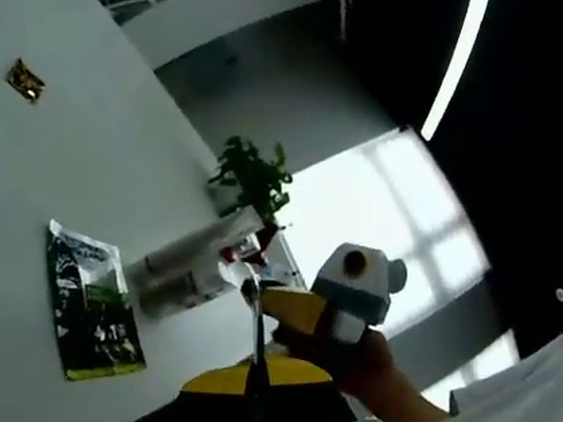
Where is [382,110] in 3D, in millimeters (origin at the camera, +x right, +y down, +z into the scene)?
(1135, -1102, 2881)

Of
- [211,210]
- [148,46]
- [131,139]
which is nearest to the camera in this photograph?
[131,139]

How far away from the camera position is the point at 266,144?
2867 mm

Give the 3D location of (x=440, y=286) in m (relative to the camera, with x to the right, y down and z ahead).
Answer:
(1.473, 0.662, 2.251)

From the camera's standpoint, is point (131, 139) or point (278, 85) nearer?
point (131, 139)

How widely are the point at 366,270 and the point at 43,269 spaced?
30.5 centimetres

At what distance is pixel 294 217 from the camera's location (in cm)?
264.8

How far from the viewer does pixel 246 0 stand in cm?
239.0

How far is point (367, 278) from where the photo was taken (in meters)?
0.255

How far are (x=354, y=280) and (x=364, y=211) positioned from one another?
241.7cm

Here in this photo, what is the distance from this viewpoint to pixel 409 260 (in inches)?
93.42

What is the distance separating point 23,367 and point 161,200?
48.7 cm

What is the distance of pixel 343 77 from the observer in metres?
3.046

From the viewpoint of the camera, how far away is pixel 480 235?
2.326 m

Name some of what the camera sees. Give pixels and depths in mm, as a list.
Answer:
- small plant (253, 179): 1096 mm
- sachet (94, 320): 223 mm

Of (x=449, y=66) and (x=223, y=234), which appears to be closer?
(x=223, y=234)

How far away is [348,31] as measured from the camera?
3.037 m

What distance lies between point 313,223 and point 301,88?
157.1cm
